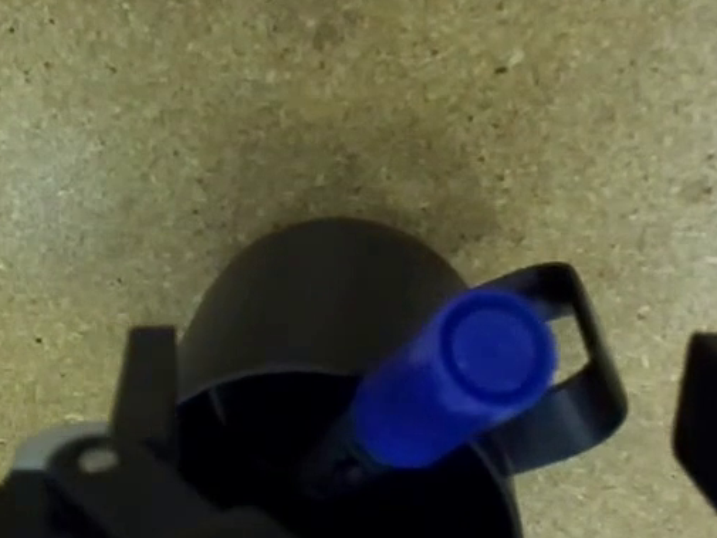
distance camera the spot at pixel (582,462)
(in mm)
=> 316 millimetres.
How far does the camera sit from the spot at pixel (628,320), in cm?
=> 29.9 centimetres.
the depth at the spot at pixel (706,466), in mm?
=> 161 millimetres.
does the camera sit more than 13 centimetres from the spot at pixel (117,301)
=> Yes.
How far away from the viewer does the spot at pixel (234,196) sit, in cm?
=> 29.5 centimetres.
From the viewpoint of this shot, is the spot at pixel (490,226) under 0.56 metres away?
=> Yes.
